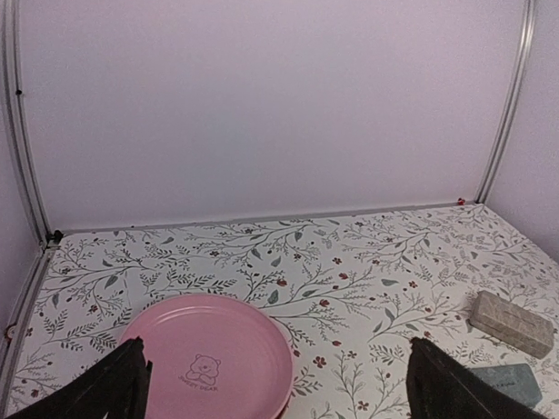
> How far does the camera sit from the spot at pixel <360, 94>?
The distance between the camera and the spot at pixel <360, 94> comes out to 58.2 cm.
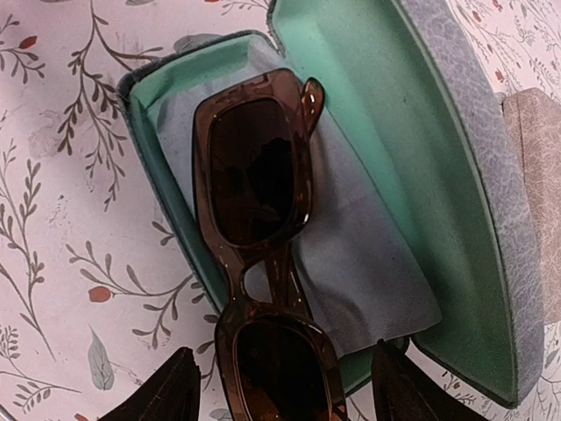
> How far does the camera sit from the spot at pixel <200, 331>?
The distance between the camera and the spot at pixel <200, 331> comes out to 11.5 cm.
